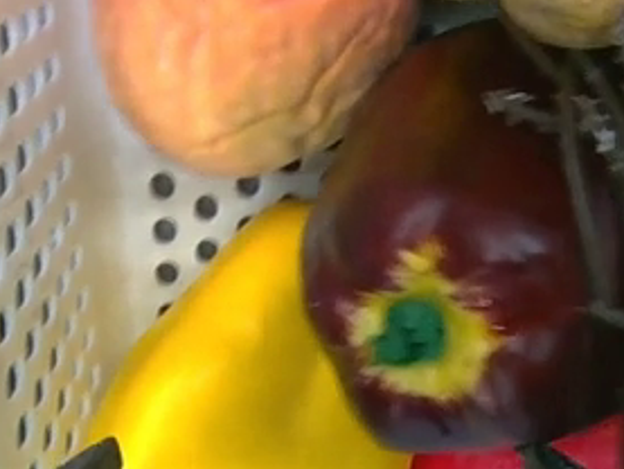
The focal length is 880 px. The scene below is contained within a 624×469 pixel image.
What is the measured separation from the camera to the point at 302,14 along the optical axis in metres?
0.150

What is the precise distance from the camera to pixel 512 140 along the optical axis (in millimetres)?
132

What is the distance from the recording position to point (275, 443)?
17.6cm

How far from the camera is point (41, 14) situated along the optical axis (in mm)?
186

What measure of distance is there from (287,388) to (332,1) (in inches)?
2.97

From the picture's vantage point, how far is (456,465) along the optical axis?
19.8 centimetres

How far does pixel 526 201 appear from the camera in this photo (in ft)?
0.415

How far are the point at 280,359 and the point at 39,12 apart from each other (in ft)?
0.277

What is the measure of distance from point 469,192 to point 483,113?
0.047ft

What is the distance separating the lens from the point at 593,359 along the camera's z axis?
0.132 metres

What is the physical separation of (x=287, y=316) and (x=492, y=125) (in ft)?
0.218

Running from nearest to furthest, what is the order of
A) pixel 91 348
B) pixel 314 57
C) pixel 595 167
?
pixel 595 167
pixel 314 57
pixel 91 348

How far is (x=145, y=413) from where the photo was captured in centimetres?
17.6

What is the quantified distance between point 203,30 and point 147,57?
11mm

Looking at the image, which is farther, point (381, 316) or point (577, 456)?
point (577, 456)

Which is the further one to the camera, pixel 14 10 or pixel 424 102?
pixel 14 10

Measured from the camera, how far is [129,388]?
182 millimetres

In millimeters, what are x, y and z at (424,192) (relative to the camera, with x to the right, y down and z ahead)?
(17, -6, 131)

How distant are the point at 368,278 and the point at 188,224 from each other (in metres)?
0.096

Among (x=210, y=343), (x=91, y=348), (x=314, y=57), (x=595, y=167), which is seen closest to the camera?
(x=595, y=167)

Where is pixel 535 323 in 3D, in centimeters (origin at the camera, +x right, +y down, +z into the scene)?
(3.3, 1.3, 12.9)

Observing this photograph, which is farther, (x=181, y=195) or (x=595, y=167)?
(x=181, y=195)

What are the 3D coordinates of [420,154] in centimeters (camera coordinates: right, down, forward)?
(1.6, -1.2, 13.6)
